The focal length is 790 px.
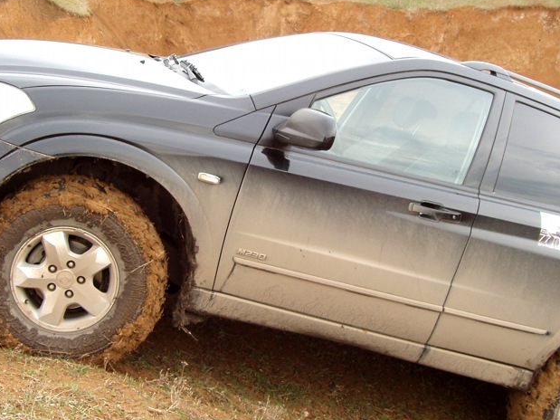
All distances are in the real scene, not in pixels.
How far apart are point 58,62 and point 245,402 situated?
1.99 m

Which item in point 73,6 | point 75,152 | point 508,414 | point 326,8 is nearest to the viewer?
point 75,152

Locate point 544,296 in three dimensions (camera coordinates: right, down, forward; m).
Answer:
(1.38, 0.45, 4.14)

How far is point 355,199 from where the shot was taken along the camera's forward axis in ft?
12.6

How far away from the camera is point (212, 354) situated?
15.4ft

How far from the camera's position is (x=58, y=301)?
143 inches

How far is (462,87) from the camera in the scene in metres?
4.12

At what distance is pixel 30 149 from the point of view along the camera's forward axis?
3.51 meters

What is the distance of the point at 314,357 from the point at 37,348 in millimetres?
1984

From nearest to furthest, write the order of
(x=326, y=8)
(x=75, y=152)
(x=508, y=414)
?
(x=75, y=152) → (x=508, y=414) → (x=326, y=8)

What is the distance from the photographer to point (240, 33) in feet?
83.7

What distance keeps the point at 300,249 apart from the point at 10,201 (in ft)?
4.46

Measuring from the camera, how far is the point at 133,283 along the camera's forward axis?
3.71 metres

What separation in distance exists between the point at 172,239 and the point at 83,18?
16.4m

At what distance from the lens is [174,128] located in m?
3.66

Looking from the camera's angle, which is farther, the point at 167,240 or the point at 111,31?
the point at 111,31

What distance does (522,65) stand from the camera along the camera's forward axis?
26796 millimetres

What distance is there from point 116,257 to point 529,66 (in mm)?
25502

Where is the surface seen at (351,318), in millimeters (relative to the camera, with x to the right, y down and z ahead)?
(359, 542, 3977)

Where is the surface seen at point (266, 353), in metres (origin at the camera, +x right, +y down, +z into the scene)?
(-0.08, 0.89, 4.95)

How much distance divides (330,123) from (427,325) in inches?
47.3

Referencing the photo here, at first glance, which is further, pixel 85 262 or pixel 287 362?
pixel 287 362

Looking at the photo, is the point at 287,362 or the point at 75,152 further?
the point at 287,362
